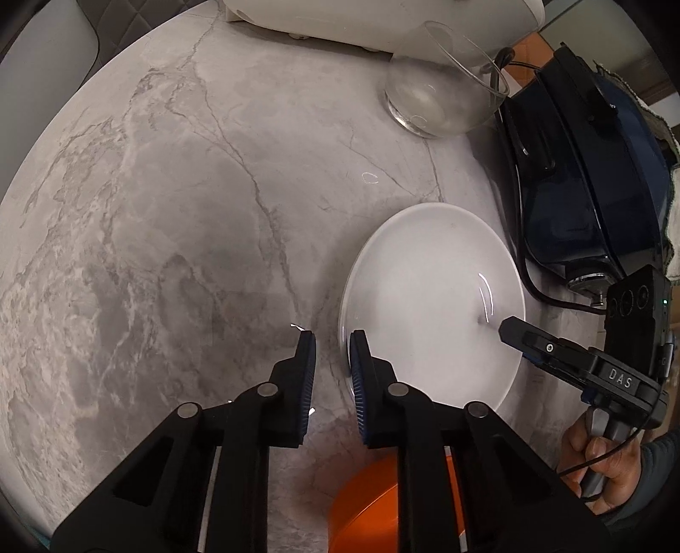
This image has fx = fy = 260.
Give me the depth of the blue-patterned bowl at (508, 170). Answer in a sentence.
This photo doesn't show any blue-patterned bowl.

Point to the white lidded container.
I don't see the white lidded container anywhere in the frame.

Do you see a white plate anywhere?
Yes.

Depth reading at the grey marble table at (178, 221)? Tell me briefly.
About 11.9 cm from the camera.

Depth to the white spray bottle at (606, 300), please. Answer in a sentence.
I'd need a view that shows the white spray bottle, and this one doesn't.

